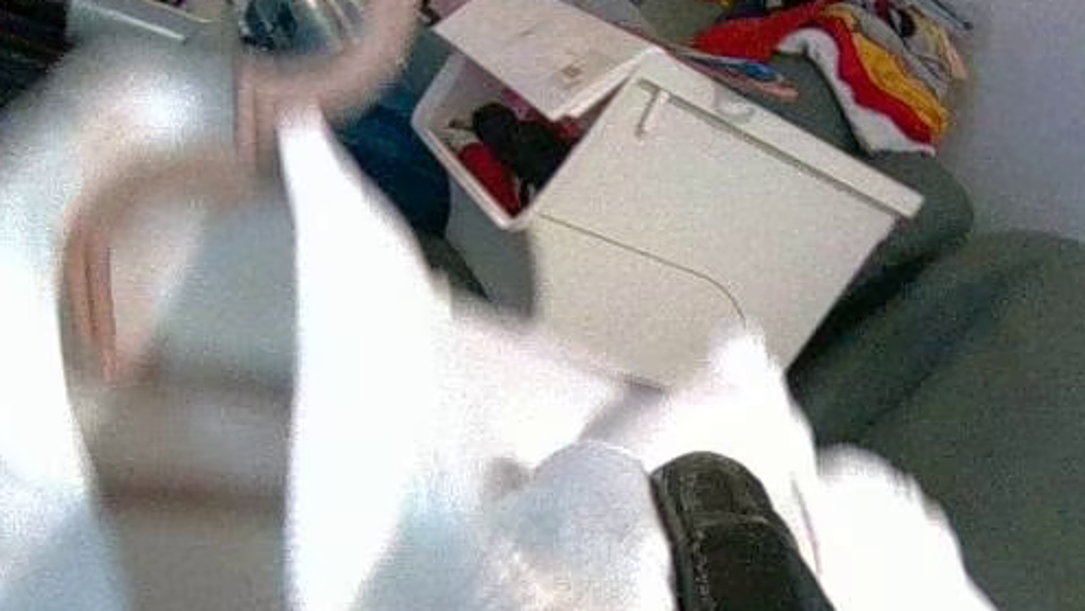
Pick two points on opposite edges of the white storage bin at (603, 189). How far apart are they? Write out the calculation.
True size ~ 48.3 cm
Endpoints: (427, 90), (823, 313)
Size in the image = sqrt((823 - 427)**2 + (313 - 90)**2) = 454 px
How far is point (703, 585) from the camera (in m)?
0.067
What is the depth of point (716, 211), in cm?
80.5
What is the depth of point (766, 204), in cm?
82.4
